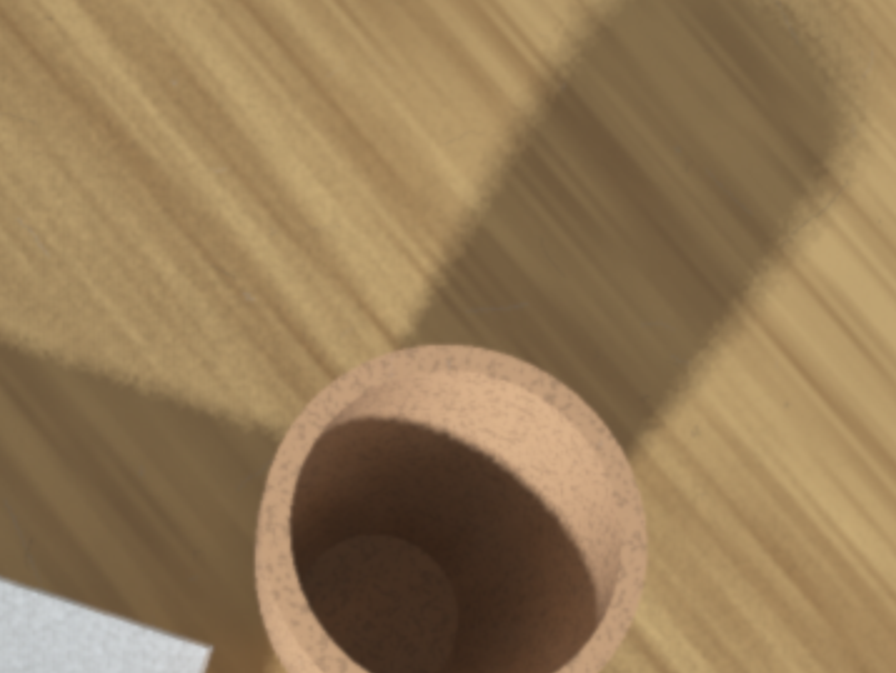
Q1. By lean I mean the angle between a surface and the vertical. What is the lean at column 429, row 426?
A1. Around 6°

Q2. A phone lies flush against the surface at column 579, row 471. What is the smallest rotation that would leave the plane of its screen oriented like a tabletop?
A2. Around 87°

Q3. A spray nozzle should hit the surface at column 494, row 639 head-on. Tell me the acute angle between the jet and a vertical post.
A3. Around 80°

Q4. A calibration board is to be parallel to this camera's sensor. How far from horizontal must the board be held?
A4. Around 23°

